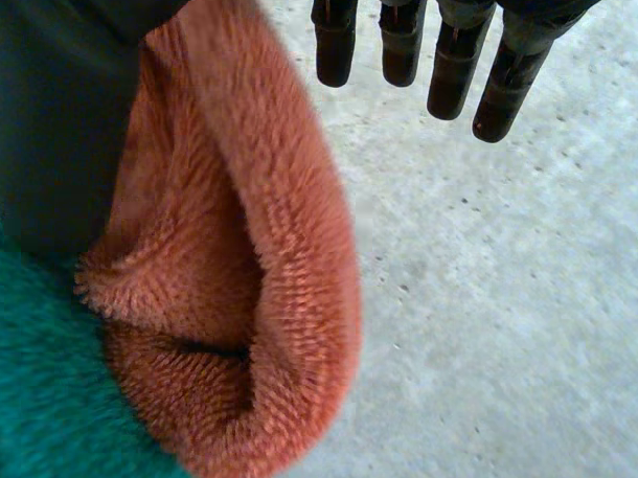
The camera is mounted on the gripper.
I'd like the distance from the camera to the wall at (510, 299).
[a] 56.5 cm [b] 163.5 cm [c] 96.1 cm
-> a
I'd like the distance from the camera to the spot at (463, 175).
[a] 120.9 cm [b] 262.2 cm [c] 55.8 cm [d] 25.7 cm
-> c
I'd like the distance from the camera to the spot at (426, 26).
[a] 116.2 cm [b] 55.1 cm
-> b
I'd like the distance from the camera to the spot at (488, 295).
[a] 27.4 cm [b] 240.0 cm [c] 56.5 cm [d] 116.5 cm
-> c
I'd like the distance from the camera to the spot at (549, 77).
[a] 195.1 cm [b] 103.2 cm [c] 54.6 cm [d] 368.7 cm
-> c
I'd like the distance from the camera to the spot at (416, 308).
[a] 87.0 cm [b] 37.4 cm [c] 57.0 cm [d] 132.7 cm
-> c
